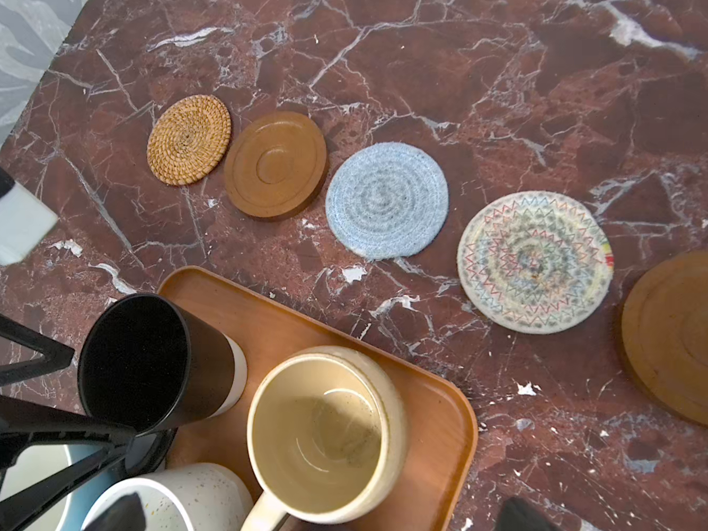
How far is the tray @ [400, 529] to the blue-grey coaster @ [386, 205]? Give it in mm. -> 242 millimeters.
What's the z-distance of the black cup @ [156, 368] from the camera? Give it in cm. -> 30.0 centimeters.
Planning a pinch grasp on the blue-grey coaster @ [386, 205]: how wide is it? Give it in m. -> 0.106 meters.
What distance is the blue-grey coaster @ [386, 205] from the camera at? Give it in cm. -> 31.7 centimeters.
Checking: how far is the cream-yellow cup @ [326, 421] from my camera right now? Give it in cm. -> 28.8 centimeters.
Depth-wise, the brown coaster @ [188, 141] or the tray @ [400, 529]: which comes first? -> The tray.
